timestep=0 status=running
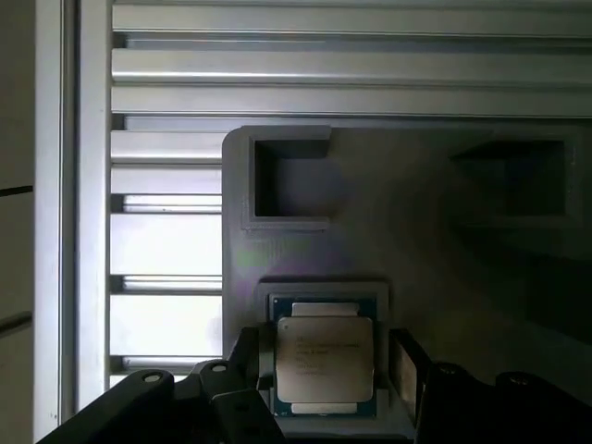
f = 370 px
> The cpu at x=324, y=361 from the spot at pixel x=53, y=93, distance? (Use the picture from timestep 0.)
18.0 cm
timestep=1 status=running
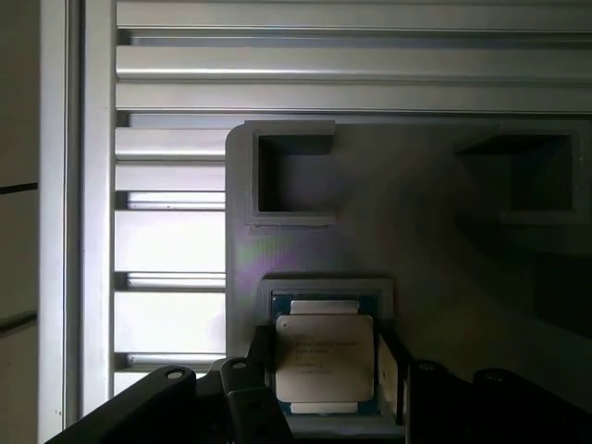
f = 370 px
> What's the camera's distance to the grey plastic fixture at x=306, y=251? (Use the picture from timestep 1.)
17.0 cm
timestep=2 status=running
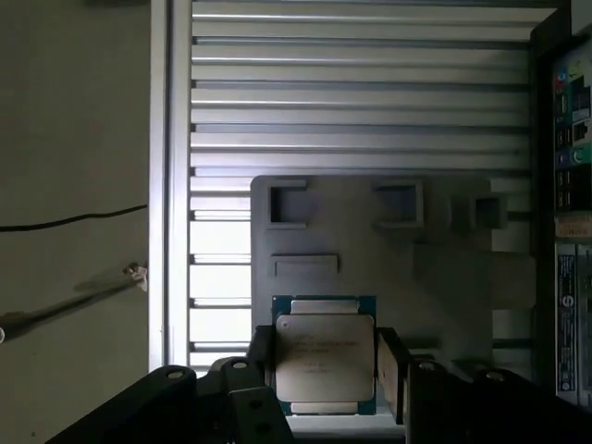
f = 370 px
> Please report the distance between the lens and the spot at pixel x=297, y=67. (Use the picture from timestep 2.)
33.3 cm
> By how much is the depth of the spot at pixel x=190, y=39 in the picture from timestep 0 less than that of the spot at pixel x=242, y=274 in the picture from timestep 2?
15.3 cm
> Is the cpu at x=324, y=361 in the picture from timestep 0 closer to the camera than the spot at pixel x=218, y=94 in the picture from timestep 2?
Yes
